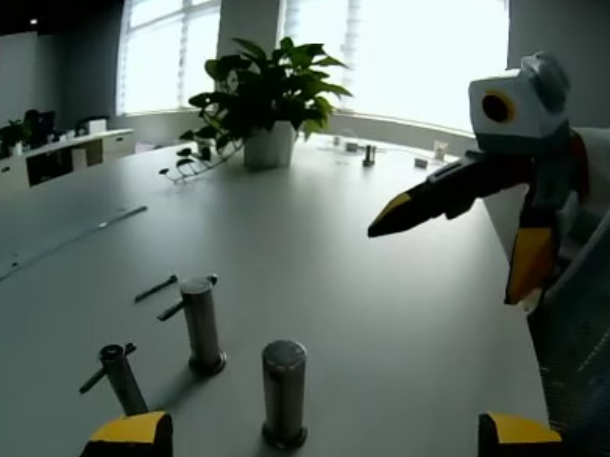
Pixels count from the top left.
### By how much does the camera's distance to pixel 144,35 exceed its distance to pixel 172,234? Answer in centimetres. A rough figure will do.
269 cm.

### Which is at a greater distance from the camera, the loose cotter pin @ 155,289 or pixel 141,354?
The loose cotter pin @ 155,289.

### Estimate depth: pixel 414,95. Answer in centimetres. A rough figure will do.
221 cm.

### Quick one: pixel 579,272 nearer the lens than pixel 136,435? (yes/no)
No.

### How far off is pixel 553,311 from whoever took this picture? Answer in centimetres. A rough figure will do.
25 cm.

